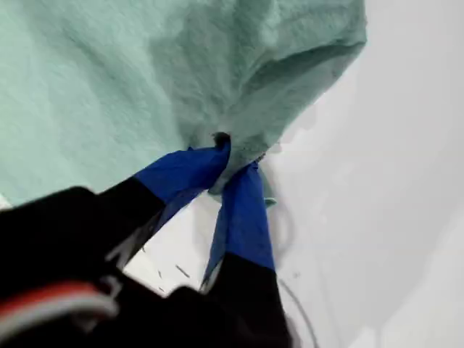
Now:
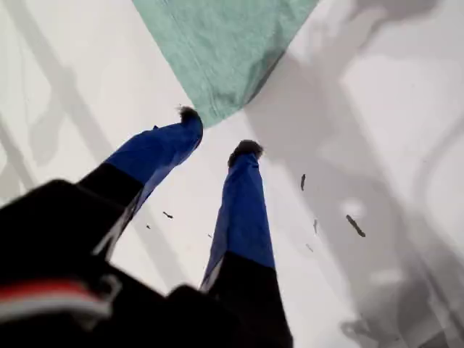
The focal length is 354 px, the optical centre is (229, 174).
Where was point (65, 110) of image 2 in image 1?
out of view
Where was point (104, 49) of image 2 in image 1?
out of view
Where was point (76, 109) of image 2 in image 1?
out of view
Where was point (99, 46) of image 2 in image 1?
out of view
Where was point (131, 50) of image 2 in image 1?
out of view
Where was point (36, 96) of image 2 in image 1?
out of view
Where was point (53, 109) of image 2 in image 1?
out of view
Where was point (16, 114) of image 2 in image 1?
out of view
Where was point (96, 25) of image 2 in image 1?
out of view
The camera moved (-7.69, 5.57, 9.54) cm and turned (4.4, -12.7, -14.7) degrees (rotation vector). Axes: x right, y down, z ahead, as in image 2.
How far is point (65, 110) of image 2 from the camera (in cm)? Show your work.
In image 1: out of view, so can't triangulate
Depth by eye ≈ 35.4 cm
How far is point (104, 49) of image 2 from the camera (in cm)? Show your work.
In image 1: out of view, so can't triangulate
Depth by eye ≈ 30.0 cm
